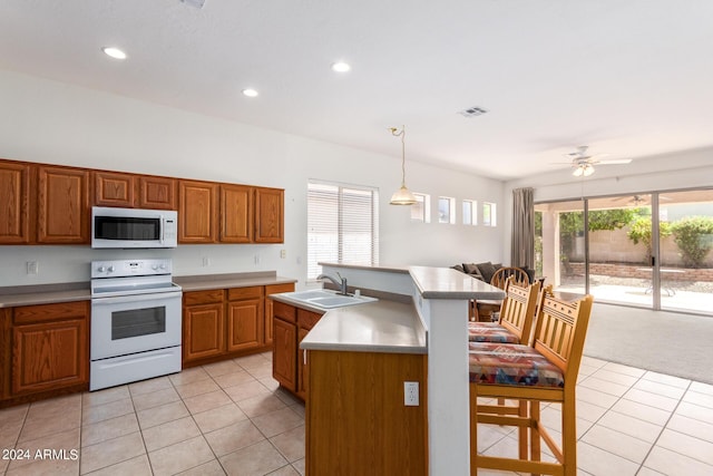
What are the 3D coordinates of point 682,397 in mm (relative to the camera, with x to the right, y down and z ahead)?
(2883, 1410, 3002)

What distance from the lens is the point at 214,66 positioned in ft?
9.96

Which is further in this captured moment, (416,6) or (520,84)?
(520,84)

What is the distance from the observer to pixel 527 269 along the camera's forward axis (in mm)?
7352

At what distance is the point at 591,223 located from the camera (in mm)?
7293

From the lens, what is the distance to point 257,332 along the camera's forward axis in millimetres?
4062

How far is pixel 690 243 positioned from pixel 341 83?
6905 millimetres

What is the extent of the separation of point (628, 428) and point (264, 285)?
3.60 meters

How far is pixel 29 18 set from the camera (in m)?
2.39

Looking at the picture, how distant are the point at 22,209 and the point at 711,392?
250 inches

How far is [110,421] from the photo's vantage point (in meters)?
2.57

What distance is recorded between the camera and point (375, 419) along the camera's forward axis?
1741mm

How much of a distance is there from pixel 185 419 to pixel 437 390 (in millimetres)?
2085

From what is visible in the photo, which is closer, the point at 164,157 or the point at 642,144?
the point at 164,157

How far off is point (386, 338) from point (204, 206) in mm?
2995

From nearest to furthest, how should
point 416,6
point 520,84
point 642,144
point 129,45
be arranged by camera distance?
point 416,6 < point 129,45 < point 520,84 < point 642,144

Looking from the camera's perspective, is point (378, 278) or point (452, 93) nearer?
point (378, 278)

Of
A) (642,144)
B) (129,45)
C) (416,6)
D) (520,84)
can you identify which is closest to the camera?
(416,6)

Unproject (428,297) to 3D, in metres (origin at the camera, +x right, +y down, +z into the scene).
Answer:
(0.33, 0.27, 1.56)

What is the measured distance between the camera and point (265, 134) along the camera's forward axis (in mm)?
4758

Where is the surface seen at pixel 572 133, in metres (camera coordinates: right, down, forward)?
(3.08, -1.50, 4.85)

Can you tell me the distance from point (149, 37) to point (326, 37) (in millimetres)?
1358

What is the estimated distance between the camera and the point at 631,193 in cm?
674
